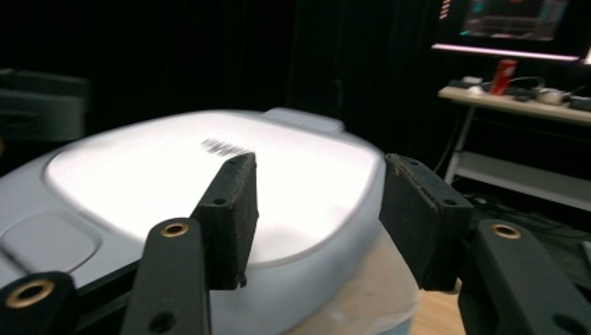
Query: Has the point at [296, 50] got more than 2 m of space between it and the camera?
Result: nope
Query: Which of the point at [584, 117] and the point at [229, 17] is the camera farther from?
Result: the point at [229, 17]
Query: distance from camera to the point at [549, 45]?
Result: 1.35 m
Query: Estimate the distance from the camera to the point at [549, 193].
Result: 1.55 m
Query: Depth to the point at [566, 95], please.
Result: 1.20 m
Query: Find the real distance, not the image one, between the point at [584, 117] and the point at [509, 24].
Result: 0.58 m
Query: Camera-to-point at [509, 24] range?
Result: 1.40 m
